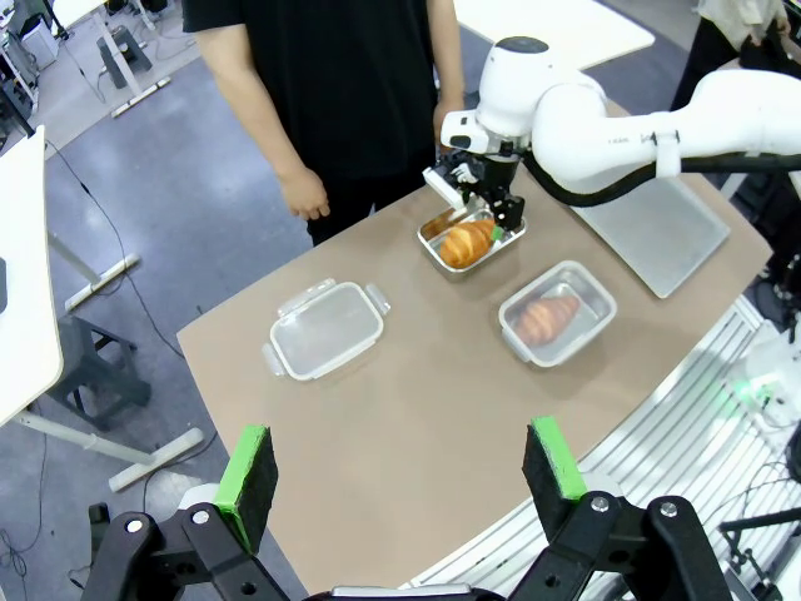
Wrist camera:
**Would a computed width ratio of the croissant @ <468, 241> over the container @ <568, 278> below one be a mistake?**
no

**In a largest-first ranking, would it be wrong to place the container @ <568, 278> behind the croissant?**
yes

